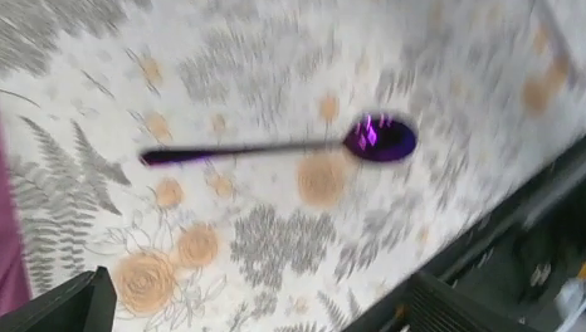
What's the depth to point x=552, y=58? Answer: 55.1 cm.
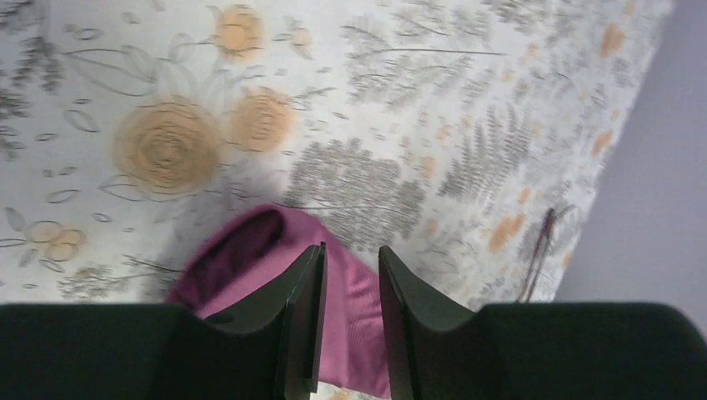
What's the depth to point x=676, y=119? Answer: 61.1 cm.
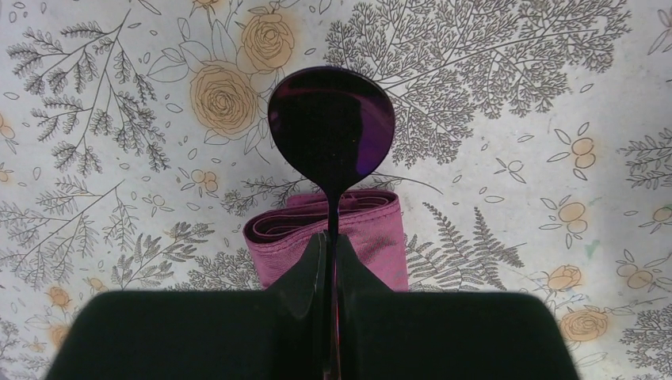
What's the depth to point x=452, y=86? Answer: 16.5 cm.
